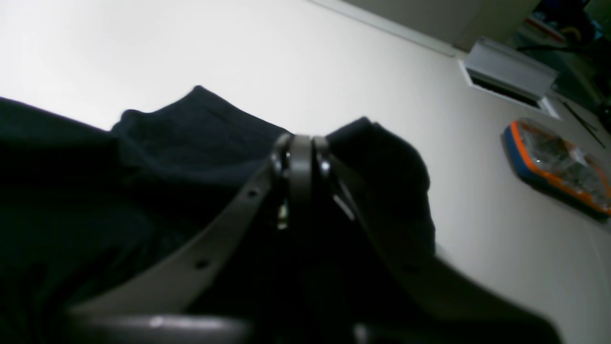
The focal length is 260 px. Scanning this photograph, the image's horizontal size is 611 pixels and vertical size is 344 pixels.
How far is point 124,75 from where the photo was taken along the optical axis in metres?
0.254

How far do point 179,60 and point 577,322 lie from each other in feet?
1.643

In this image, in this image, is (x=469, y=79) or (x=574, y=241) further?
(x=469, y=79)

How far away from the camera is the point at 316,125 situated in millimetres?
299

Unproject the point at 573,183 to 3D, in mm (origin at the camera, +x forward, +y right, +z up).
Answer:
(351, 364, -15)

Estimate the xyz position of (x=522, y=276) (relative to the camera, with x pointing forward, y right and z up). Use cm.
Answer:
(27.1, 22.7, -10.9)

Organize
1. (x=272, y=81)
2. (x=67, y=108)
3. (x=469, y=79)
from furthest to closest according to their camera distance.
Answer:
(x=469, y=79)
(x=272, y=81)
(x=67, y=108)

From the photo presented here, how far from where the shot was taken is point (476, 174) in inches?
13.41

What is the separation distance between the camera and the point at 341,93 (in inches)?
13.59

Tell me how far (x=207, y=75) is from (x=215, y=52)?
4.3 centimetres

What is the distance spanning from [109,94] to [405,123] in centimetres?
33.3

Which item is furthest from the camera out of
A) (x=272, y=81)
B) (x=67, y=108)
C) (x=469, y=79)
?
(x=469, y=79)

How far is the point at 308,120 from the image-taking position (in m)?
0.299

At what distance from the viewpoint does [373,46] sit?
44.5 cm

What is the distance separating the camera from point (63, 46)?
0.252 m

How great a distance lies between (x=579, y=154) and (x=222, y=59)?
1.757ft

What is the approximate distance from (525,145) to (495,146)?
0.036 m

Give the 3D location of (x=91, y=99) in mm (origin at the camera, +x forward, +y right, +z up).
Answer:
(229, -190, 64)

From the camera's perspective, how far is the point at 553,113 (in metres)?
0.530

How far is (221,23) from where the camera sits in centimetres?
35.0

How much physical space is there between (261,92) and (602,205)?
487 mm

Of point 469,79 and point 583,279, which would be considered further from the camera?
point 469,79
